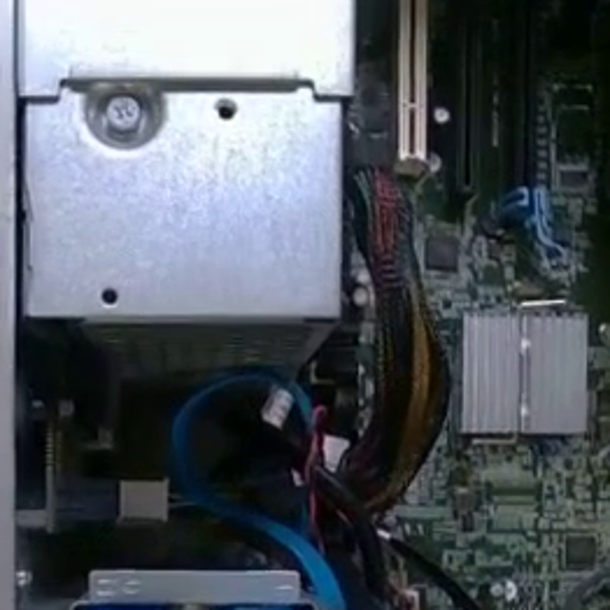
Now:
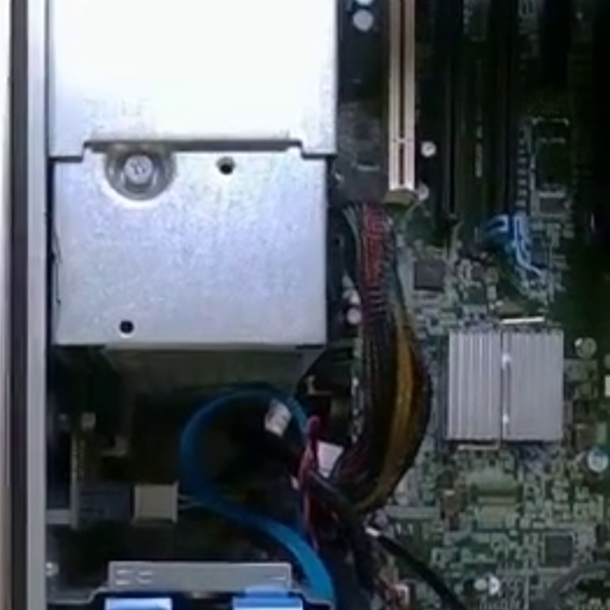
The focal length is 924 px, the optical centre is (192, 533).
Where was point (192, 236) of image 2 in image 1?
[185, 191]
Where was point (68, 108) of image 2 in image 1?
[41, 39]
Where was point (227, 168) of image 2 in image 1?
[226, 112]
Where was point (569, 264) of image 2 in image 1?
[592, 242]
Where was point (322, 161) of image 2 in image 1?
[337, 104]
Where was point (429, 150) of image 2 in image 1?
[442, 116]
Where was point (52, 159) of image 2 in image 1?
[22, 99]
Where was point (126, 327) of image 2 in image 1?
[109, 296]
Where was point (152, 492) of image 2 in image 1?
[139, 489]
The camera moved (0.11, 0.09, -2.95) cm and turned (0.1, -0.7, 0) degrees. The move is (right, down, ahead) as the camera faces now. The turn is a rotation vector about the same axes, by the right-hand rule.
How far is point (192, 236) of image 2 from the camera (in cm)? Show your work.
In image 1: (185, 191)
Lens distortion: small
Without the rotation = (185, 191) rotated by (-0.1, 0.7, 0) degrees = (196, 193)
Parallax in y = 193 − 236 = -43 px
Pixels from centre = 193 − 533 = -340 px
Depth = (focal length × move down − pixels from centre × move ahead) / parallax = (924 × 0.09 − (-340) × (-2.95)) / (-43) = (83.16 − 1003) / (-43) = -919.84 / (-43) = 21.4 cm
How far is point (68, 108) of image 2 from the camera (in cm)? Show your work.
In image 1: (41, 39)
Lens distortion: small
Without the rotation = (41, 39) rotated by (-0.1, 0.7, 0) degrees = (53, 42)
Parallax in y = 42 − 108 = -66 px
Pixels from centre = 42 − 533 = -491 px
Depth = (focal length × move down − pixels from centre × move ahead) / parallax = (924 × 0.09 − (-491) × (-2.95)) / (-66) = (83.16 − 1448.45) / (-66) = -1365.29 / (-66) = 20.7 cm
